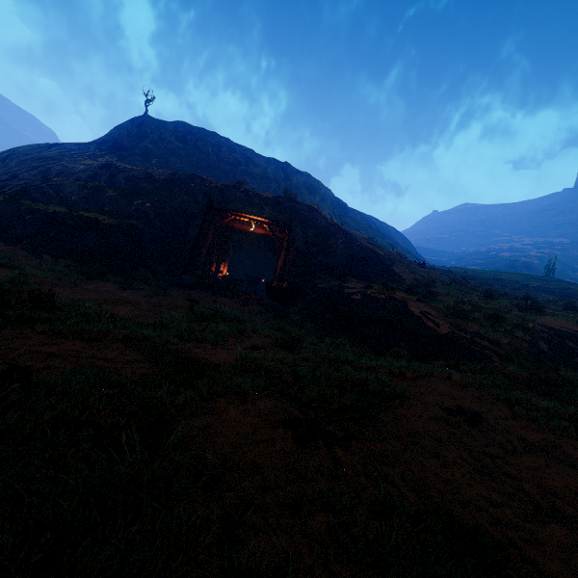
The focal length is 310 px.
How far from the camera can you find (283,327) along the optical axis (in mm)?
10791

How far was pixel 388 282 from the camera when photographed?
712 inches

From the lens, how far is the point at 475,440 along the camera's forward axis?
382 centimetres

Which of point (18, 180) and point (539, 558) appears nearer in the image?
point (539, 558)

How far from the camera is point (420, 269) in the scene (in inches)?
967

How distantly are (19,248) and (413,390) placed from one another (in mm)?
15026

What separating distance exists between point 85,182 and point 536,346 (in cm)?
2833

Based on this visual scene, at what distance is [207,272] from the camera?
1722 cm

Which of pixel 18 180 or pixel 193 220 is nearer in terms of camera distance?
pixel 193 220

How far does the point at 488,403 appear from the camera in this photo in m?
5.57

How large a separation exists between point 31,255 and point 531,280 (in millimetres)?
56352

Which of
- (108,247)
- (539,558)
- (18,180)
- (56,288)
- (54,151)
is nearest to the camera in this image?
(539,558)

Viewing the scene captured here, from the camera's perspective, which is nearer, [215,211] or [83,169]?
[215,211]

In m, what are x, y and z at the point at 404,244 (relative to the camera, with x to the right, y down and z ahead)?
(28.02, -10.83, 75.87)

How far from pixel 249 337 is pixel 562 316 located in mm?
15833

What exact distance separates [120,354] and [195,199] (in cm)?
1917

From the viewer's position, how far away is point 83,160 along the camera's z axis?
3111 centimetres

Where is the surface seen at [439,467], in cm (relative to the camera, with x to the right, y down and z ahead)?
(145, 172, 295)

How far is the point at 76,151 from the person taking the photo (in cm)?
3504

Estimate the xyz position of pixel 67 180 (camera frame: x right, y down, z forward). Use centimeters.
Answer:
(-1525, -746, 2116)

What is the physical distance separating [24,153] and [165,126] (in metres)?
17.8

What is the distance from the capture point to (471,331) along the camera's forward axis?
33.7 feet

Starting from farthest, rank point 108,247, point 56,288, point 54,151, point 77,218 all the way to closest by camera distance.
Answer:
1. point 54,151
2. point 77,218
3. point 108,247
4. point 56,288
